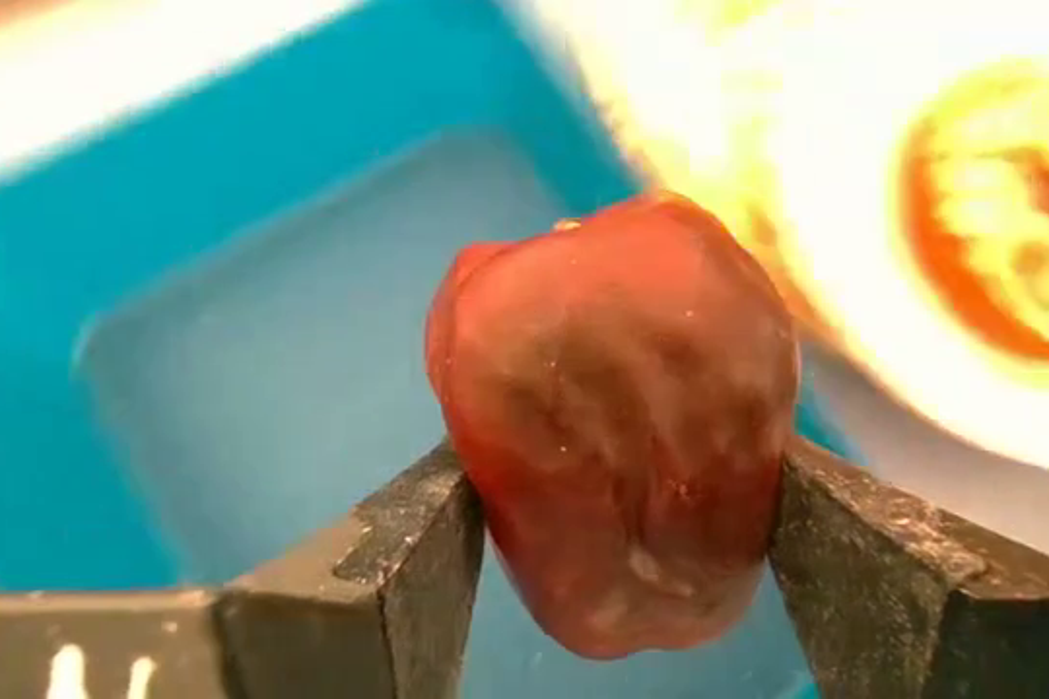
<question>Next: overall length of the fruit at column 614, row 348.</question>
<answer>6.5 cm</answer>
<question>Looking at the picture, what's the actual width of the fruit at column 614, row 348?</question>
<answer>4.5 cm</answer>
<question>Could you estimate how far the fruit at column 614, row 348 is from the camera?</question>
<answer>7.7 cm</answer>
